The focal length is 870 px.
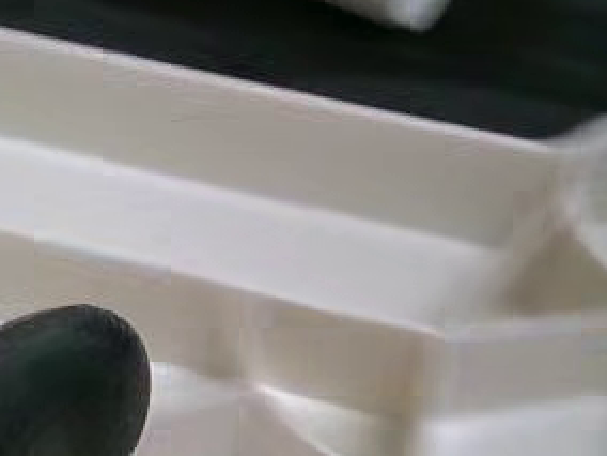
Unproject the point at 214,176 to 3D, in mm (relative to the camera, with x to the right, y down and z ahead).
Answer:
(-20, -11, 204)

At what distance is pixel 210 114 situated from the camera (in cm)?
20.0

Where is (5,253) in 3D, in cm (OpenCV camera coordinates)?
(-6.0, 0.5, 17.5)

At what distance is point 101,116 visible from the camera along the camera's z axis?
20.7cm

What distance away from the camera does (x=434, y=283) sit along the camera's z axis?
0.185 metres

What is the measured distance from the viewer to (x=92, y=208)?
19.9cm

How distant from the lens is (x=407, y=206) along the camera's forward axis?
195 millimetres

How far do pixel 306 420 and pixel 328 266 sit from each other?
3.7cm

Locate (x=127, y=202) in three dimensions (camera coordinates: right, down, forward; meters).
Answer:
(-0.040, -0.005, 0.201)

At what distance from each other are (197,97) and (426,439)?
93 millimetres

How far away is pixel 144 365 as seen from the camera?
0.099m

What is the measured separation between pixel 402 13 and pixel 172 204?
8.8 centimetres

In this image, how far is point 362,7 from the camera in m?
0.242

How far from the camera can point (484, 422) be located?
0.160 metres

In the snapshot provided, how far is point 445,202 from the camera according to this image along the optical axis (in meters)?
0.192

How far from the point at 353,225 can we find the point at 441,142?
27mm
